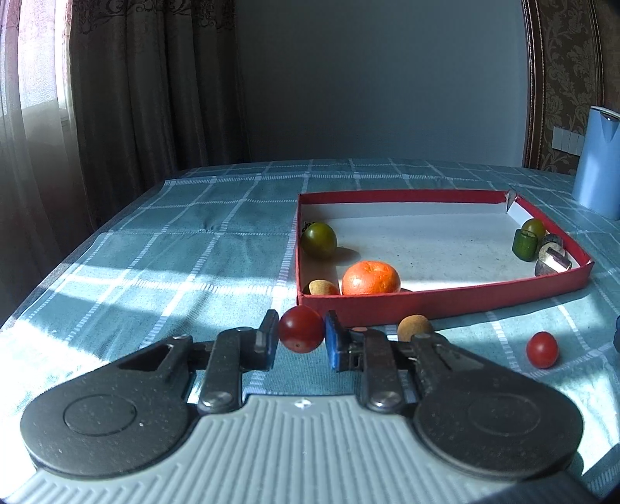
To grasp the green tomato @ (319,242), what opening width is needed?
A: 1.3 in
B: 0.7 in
A
